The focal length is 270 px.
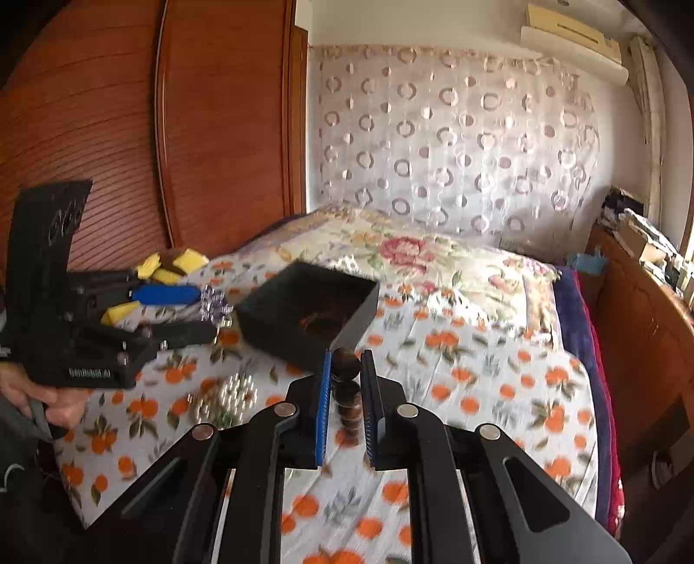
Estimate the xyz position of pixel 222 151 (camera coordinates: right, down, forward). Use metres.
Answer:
(-0.511, -0.588, 0.911)

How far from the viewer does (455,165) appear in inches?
67.74

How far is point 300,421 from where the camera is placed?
0.073m

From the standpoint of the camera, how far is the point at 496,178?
1616 millimetres

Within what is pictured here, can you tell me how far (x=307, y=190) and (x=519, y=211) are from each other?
6.108 feet

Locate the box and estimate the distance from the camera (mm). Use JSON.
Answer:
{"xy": [308, 310], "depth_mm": 367}

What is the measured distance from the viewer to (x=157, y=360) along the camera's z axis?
27.4cm

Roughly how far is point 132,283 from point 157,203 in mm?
844

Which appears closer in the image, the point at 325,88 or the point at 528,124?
the point at 528,124

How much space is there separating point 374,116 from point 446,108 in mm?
579

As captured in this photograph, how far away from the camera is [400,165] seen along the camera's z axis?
1.912 m

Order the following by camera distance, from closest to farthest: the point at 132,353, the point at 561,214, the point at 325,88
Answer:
the point at 132,353
the point at 561,214
the point at 325,88

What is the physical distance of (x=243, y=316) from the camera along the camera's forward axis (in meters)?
0.280

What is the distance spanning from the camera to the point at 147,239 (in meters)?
0.762

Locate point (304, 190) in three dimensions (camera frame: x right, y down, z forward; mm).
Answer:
(-388, -964, 2365)

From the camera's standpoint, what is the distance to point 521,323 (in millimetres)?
750

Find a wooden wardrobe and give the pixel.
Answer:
[130, 130]

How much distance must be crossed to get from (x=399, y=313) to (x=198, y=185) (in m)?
0.936

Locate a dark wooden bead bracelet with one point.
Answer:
[347,391]

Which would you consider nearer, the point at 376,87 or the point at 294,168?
the point at 294,168
